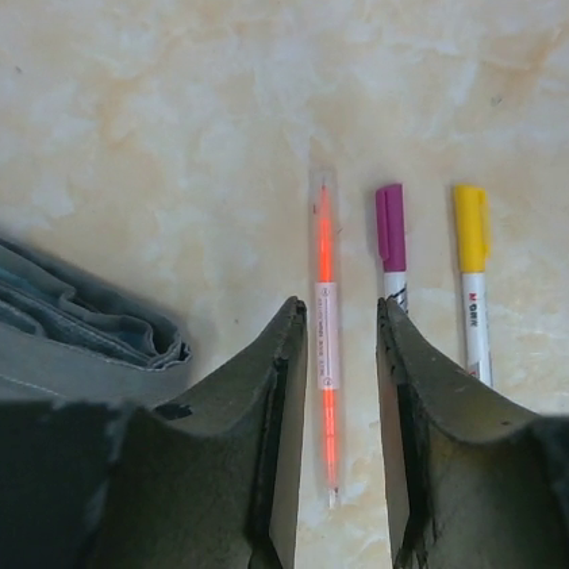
If I poke the yellow-capped pen seen at (471,198) on its left side, will it slide toward the centre of the photo? Format: JSON
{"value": "no"}
Turn the picture a quarter turn clockwise: would the yellow-capped pen seen at (471,198) be above or below the orange pen seen at (323,180)? Format: JSON
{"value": "below"}
